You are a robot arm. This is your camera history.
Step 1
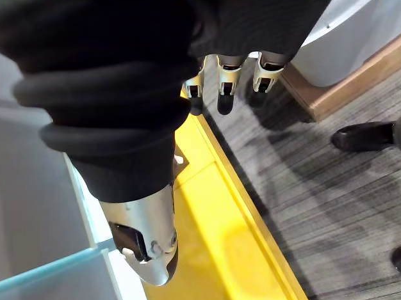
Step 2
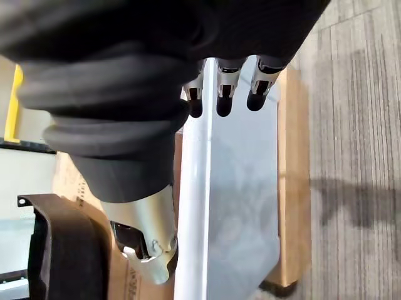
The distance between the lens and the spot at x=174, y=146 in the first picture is 7.0 cm.
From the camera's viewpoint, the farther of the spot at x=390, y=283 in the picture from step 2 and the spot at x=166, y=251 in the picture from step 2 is the spot at x=390, y=283 in the picture from step 2.
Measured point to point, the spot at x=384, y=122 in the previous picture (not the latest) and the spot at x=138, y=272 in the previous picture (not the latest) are 62.7 cm apart.
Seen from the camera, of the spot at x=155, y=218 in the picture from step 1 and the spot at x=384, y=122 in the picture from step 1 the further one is the spot at x=384, y=122 in the picture from step 1.
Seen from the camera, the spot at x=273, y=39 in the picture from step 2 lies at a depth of 6.5 cm.
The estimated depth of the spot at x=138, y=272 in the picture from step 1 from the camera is 7.8 cm.
